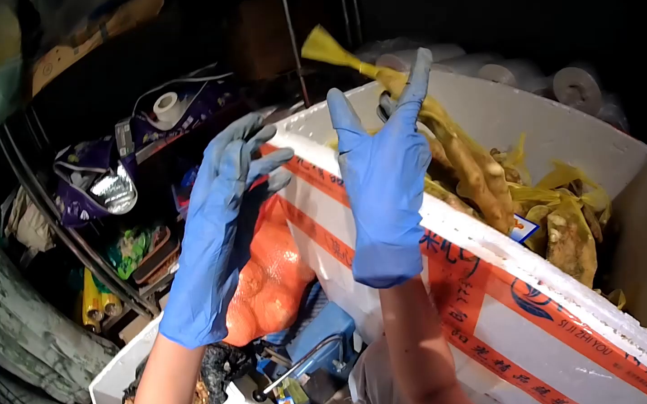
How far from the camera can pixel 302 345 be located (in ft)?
2.166

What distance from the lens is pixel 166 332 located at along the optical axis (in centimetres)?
17.8

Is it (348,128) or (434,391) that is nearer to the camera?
(348,128)

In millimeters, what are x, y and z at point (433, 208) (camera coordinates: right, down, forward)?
(92, 5, 219)

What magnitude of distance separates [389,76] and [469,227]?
0.149 meters

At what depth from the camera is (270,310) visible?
0.735 m

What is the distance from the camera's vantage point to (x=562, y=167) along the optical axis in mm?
276

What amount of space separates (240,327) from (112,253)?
0.740 metres

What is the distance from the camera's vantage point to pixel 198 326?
0.182 metres

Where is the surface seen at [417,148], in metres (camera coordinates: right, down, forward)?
(0.067, -0.040, 0.190)

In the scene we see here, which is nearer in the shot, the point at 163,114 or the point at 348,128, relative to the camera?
the point at 348,128

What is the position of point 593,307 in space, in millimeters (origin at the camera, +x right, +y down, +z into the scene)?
(187, 72, 113)

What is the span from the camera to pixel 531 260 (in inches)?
6.17

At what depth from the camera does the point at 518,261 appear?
163 mm

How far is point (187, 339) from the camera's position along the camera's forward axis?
176mm

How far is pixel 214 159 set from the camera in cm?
20.9

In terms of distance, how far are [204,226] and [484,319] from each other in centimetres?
24.4

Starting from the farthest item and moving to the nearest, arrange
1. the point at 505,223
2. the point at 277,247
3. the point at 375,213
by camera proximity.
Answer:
the point at 277,247 > the point at 505,223 > the point at 375,213

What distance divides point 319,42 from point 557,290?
0.961 ft

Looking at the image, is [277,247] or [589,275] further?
[277,247]

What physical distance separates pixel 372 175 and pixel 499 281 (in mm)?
121

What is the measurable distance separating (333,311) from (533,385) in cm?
57.4

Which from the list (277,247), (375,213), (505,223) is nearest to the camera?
(375,213)
